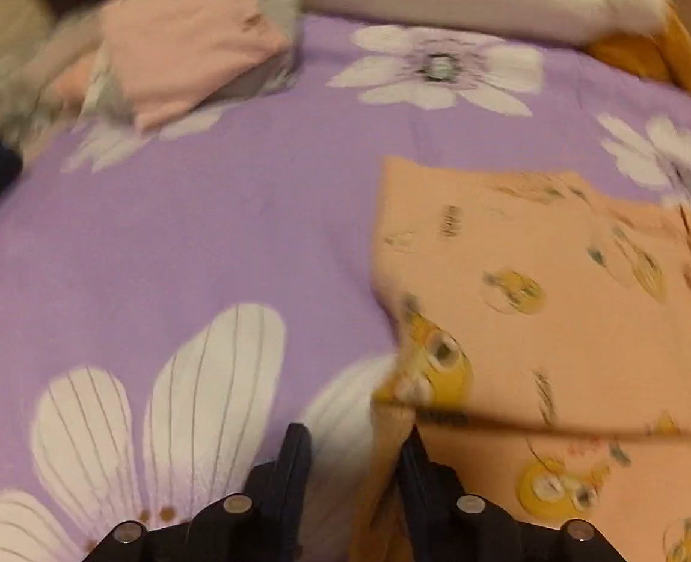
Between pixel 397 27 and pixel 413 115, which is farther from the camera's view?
pixel 397 27

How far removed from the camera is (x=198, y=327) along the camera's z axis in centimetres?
16.6

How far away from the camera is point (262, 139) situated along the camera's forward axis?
1.006 ft

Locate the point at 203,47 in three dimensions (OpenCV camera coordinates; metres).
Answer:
(-0.159, -0.275, 0.343)

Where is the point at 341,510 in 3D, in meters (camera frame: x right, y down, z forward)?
(-0.001, 0.075, 0.106)

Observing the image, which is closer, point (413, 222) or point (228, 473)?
point (228, 473)

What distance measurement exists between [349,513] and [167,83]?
43.8 cm

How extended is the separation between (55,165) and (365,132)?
397mm

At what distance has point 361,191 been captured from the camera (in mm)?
239

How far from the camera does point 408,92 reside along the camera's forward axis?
1.206 feet

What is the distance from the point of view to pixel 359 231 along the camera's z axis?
207mm

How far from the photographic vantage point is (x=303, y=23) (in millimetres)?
425

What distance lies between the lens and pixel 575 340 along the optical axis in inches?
5.11

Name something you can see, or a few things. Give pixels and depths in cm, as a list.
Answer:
- peach garment (580,361): 12.3 cm
- purple flowered bedspread (183,228): 22.5 cm

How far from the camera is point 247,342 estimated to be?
0.516ft

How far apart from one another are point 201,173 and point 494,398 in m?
0.264

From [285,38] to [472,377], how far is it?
0.419 m

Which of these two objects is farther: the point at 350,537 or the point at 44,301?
the point at 44,301
